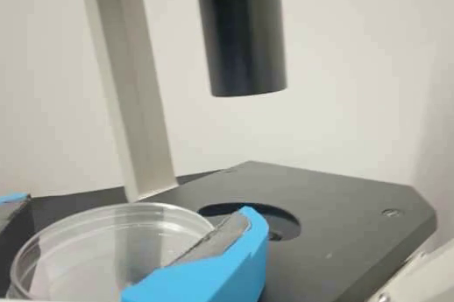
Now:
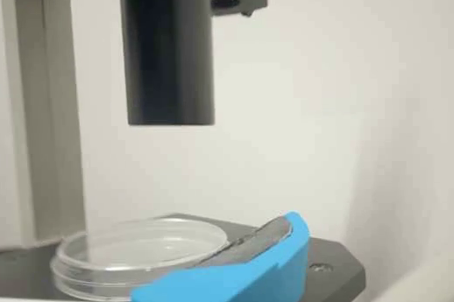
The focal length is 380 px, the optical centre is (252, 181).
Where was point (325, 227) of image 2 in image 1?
hidden
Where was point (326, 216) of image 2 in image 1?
hidden
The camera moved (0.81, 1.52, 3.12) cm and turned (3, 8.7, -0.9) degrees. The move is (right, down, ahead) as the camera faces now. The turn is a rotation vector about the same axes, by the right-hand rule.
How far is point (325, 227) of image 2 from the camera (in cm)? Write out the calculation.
Same point in image 1: hidden, so can't triangulate
Depth ≈ 49.6 cm
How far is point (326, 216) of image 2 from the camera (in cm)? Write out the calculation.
Same point in image 1: hidden, so can't triangulate
Depth ≈ 49.2 cm
